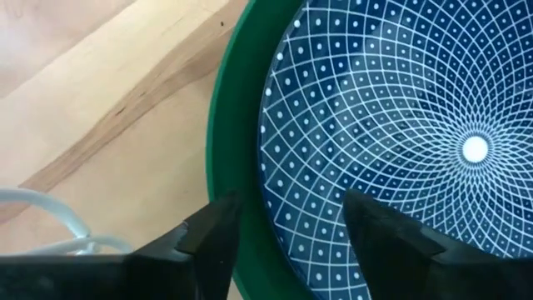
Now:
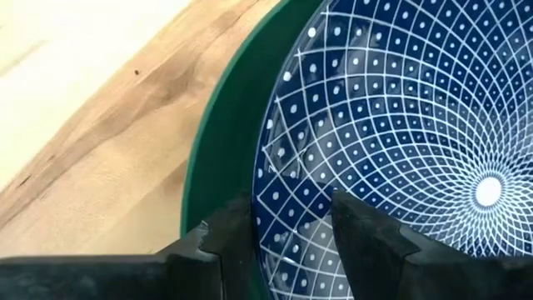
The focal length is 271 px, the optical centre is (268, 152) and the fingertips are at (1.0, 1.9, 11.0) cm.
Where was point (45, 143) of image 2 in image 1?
[139, 80]
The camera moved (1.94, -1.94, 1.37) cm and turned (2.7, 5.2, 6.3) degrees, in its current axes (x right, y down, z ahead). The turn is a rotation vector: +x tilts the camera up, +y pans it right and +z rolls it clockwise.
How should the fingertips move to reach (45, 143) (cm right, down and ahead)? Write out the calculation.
Same point in image 1: (139, 80)
Lens distortion: small
With the camera's turn undone = (139, 80) rotated by (-2.7, -5.2, -6.3) degrees = (102, 107)
Shift in x = 102 - 45 = 57 px
Pixels from centre = 102 - 268 = -166 px
Depth = (focal length * move right - pixels from centre * move ahead) / shift = (271 * 1.94 - (-166) * 1.37) / 57 = (525.74 - (-227.42)) / 57 = 753.16 / 57 = 13.2 cm
Right of the camera ≈ -11.1 cm
Down from the camera ≈ -0.4 cm
From the fingertips = (right, down, depth) - fingertips = (-11.1, -0.4, 13.2) - (1.0, 1.9, 11.0) = (-12.1, -2.3, 2.2) cm
Would the fingertips close on that exact spot? no
